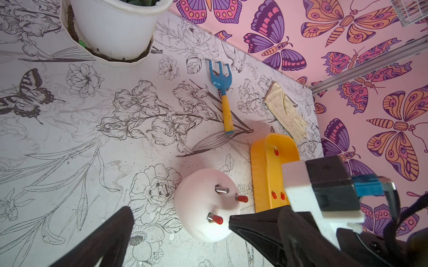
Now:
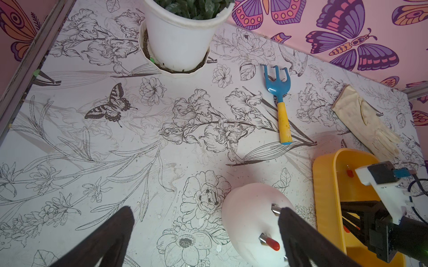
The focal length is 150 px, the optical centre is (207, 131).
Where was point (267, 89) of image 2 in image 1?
[212, 82]
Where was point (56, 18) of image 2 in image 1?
out of view
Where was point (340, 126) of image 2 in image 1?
[270, 115]
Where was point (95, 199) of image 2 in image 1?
[6, 217]
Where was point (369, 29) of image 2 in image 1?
[287, 37]
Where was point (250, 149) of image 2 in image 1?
[199, 139]
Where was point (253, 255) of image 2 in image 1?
[202, 233]
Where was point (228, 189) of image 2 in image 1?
[178, 179]
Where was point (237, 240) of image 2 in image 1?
[188, 225]
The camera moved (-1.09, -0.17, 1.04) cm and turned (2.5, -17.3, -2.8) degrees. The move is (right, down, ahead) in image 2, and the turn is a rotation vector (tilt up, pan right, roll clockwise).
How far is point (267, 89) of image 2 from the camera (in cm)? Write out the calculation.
Match in image 1: (212, 82)
Lens distortion: small
Without the rotation = (212, 82) rotated by (-2.5, 17.3, 2.8) degrees = (261, 88)
Shift in x = 261 - 267 = -6 px, too small to triangulate
Estimated depth ≈ 39.8 cm
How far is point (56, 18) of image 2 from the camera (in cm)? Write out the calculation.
Match in image 1: out of view, so can't triangulate
Estimated depth ≈ 35.5 cm
